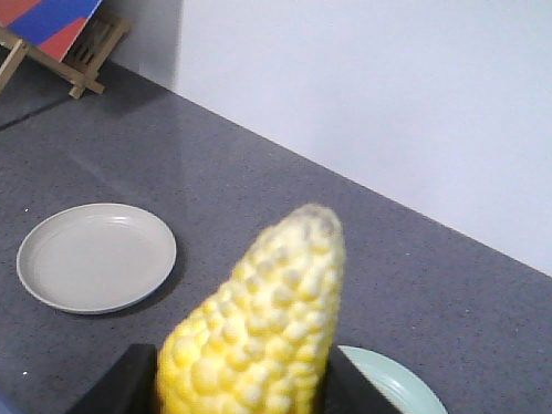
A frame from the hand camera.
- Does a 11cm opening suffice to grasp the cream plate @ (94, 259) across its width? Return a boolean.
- false
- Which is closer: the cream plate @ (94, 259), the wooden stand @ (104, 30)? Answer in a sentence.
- In the comparison between the cream plate @ (94, 259) and the wooden stand @ (104, 30), the closer to the camera is the cream plate.
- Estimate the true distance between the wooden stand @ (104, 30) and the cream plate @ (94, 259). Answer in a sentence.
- The Euclidean distance from the wooden stand @ (104, 30) to the cream plate @ (94, 259) measures 55.2cm.
